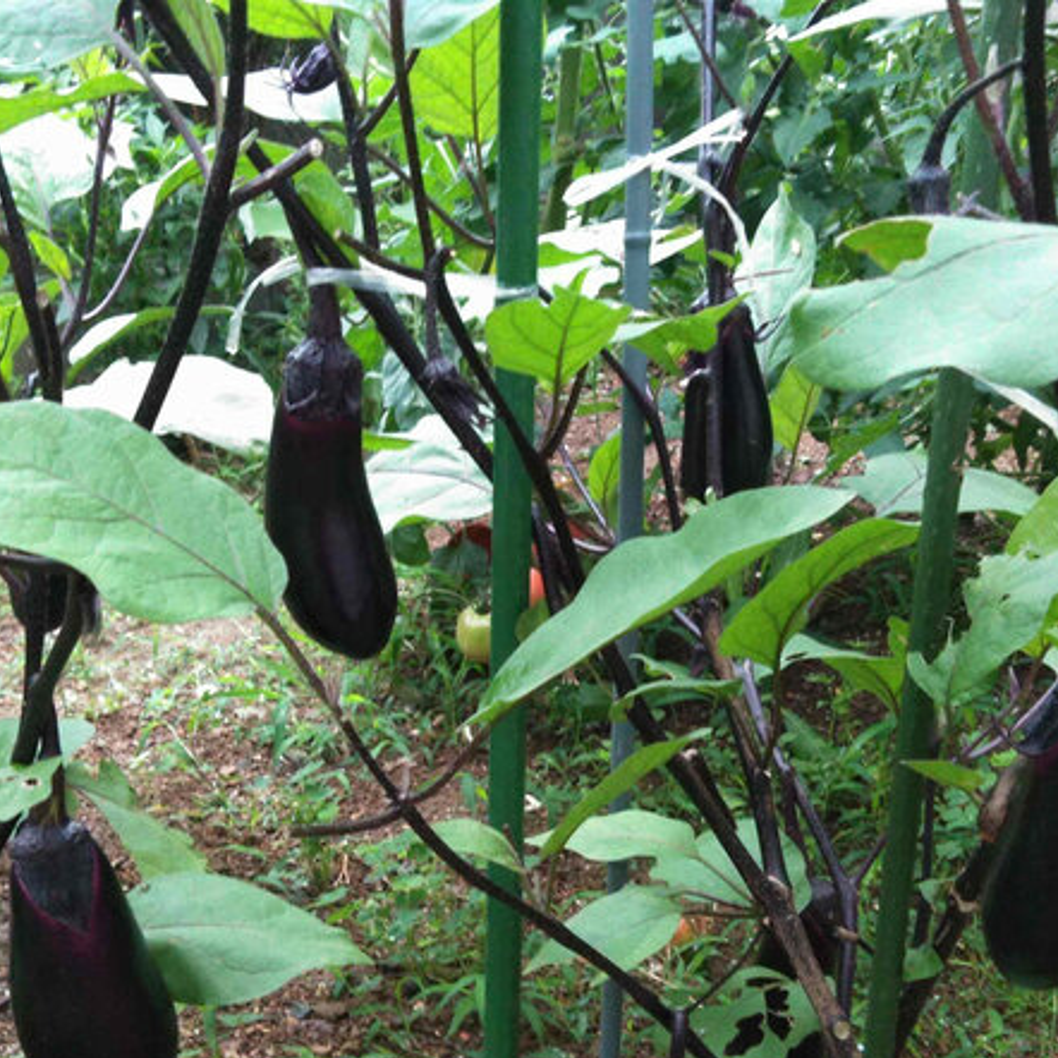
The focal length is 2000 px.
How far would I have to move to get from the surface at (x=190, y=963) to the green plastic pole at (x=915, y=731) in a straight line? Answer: 36.4 centimetres.
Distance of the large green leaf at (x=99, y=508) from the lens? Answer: 74.6 centimetres.
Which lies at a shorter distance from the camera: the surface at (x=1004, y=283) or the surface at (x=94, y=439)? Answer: The surface at (x=1004, y=283).
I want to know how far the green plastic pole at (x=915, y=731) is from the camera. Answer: 91.7 centimetres.
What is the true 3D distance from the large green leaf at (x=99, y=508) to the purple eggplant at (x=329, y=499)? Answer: 15.6 centimetres.
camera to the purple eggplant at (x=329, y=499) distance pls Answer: 88.2 centimetres.
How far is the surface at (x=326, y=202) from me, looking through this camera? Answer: 84.8 centimetres.
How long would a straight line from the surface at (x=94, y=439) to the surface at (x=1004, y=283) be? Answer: 33.4 centimetres.
